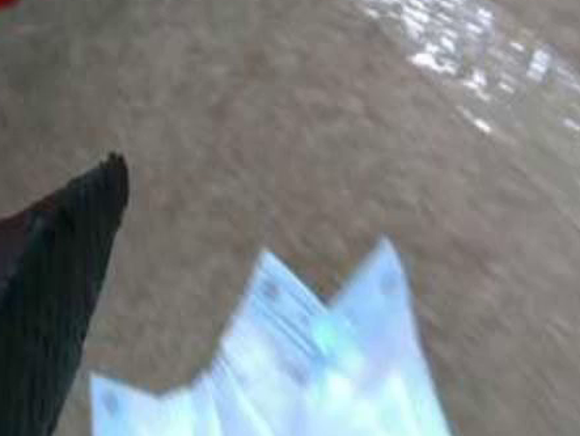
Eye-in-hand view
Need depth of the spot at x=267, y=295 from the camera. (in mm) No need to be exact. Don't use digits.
Two hundred thirty-one millimetres.
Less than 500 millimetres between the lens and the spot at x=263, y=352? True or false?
True.
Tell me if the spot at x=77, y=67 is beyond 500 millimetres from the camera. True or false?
False.
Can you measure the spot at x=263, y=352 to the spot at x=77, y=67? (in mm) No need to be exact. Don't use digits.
One hundred eighty-four millimetres.
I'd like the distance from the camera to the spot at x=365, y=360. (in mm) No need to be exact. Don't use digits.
One hundred eighty-four millimetres.
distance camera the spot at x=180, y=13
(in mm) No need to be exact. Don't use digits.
Three hundred twenty-six millimetres.
